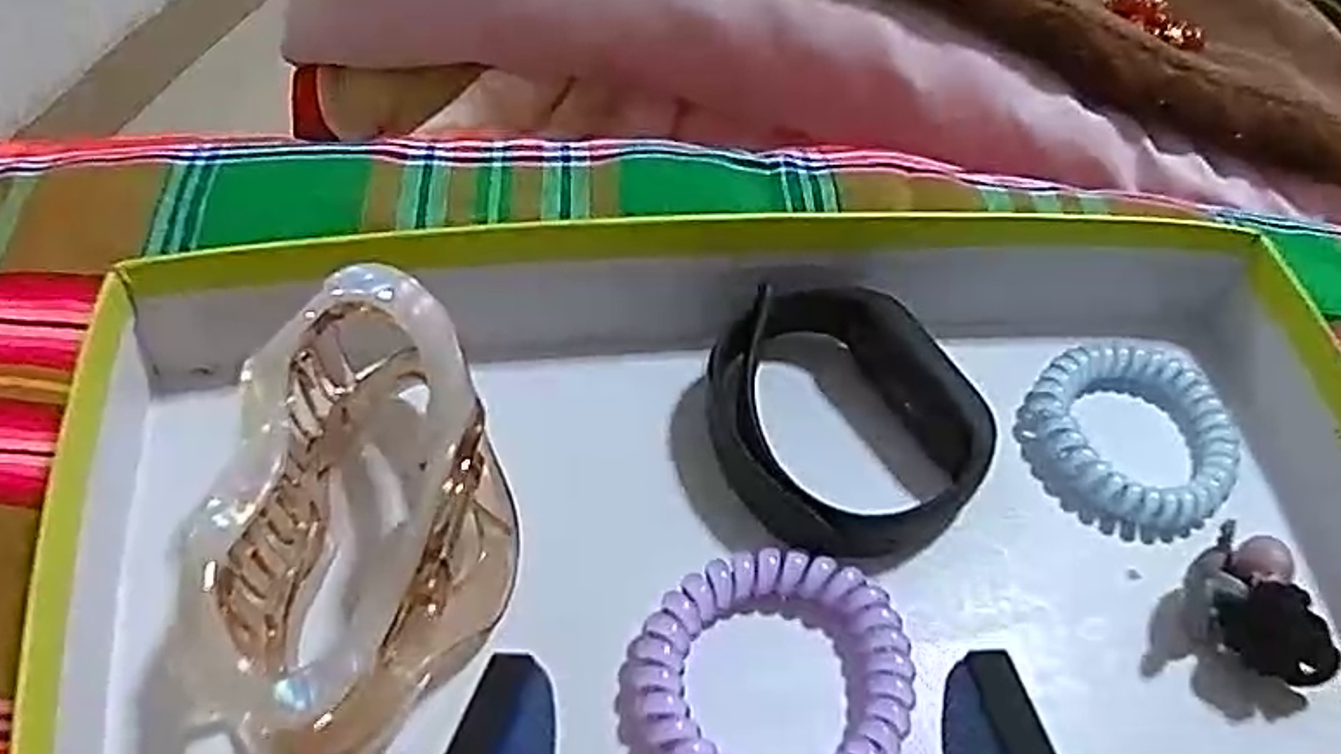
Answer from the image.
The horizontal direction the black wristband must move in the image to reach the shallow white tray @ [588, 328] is left.
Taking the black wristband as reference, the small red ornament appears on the right side in the photo.
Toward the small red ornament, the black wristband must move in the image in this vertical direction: up.
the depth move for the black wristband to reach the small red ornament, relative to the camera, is farther
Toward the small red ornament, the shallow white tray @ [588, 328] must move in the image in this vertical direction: up.
